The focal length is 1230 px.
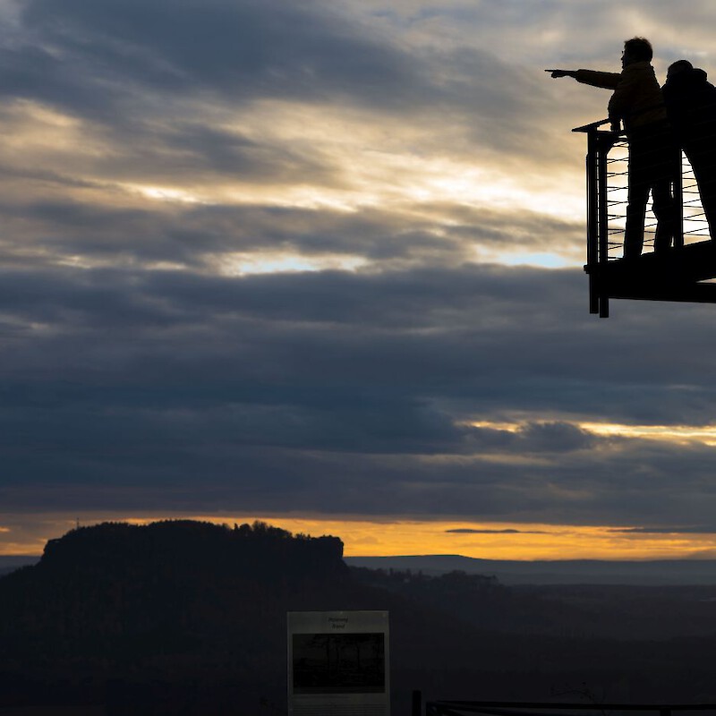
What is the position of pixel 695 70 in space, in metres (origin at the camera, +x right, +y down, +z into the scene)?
(4.05, -3.45, 14.73)

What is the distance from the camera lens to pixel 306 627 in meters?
12.9

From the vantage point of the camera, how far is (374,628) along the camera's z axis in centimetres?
1281

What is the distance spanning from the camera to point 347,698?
1281cm

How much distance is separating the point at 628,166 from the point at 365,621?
672 centimetres

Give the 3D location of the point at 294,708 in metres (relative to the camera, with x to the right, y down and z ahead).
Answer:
(-0.66, 3.64, 12.77)

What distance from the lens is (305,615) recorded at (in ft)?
42.5

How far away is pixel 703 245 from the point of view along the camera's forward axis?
1501cm

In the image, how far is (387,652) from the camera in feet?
42.0

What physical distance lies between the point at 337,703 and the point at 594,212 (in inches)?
288

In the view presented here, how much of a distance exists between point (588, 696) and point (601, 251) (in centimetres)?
602

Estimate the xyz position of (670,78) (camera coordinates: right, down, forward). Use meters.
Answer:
(3.76, -3.36, 14.78)

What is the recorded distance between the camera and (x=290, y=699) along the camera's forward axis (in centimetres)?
1274

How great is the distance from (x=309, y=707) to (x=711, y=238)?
7.23m

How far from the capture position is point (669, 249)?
15430 millimetres

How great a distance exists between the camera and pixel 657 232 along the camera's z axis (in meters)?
15.7
